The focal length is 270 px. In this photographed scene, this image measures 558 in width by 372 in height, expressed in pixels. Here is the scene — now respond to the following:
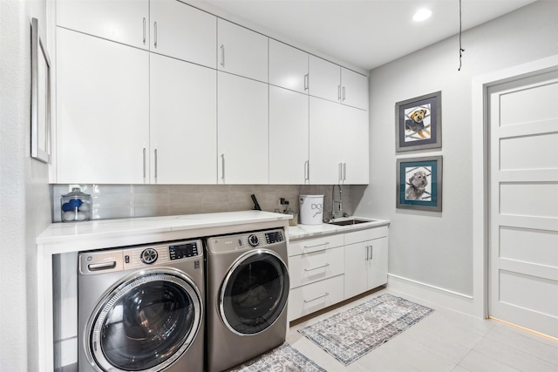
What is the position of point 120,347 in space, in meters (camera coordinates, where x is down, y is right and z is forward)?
(0.87, -0.85, 1.45)

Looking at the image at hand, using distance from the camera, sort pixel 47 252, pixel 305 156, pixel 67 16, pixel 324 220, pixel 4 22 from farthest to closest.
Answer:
pixel 324 220 > pixel 305 156 > pixel 67 16 > pixel 47 252 > pixel 4 22

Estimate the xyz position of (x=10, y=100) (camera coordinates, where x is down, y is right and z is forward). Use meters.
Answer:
(-0.32, -1.00, 1.01)

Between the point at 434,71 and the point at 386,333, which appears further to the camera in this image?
the point at 434,71

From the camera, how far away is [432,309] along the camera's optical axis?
2670 mm

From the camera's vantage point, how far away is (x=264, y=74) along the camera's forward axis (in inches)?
95.7

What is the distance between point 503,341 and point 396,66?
2.82m

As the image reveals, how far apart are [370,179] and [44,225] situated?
123 inches

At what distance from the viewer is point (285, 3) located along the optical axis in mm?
2113

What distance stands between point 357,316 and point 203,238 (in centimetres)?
168

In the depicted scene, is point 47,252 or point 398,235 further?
point 398,235

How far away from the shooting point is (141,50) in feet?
6.01

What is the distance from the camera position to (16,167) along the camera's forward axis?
3.34 feet

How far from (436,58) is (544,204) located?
1648 millimetres

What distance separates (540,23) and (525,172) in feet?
3.85

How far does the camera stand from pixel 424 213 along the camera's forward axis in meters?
2.89

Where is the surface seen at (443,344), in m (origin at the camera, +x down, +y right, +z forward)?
(1.24, 1.28, 2.10)

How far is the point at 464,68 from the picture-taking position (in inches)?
101

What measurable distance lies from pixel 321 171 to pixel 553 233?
1.96m

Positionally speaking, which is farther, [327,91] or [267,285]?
[327,91]

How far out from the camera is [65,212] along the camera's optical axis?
70.2 inches

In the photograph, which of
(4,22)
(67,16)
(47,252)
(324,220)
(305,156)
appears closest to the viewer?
(4,22)

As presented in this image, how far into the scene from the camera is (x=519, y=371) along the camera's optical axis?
70.3 inches
